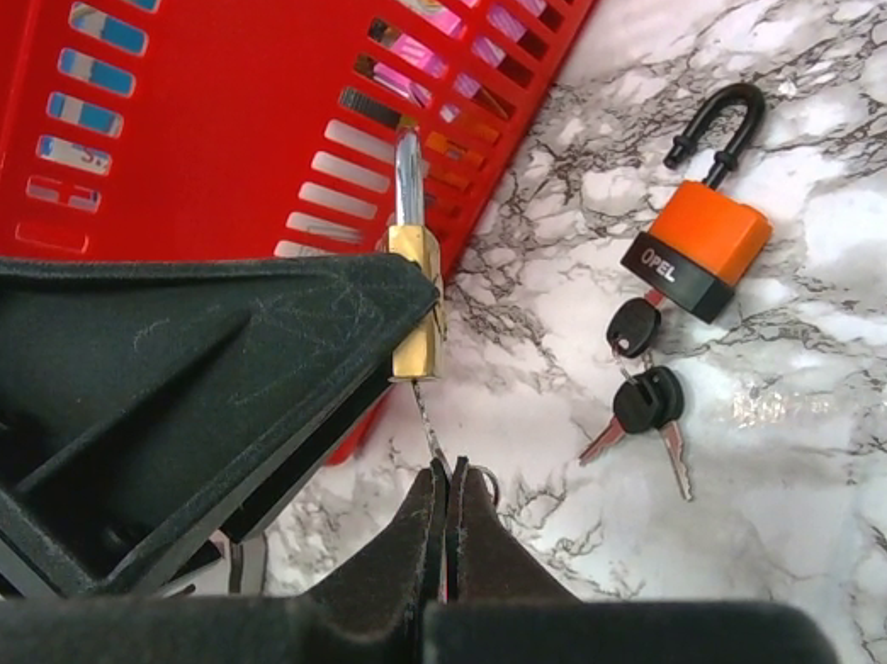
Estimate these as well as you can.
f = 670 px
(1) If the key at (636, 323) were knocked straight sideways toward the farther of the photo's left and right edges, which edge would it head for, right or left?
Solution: left
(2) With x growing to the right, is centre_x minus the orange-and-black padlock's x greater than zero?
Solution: no
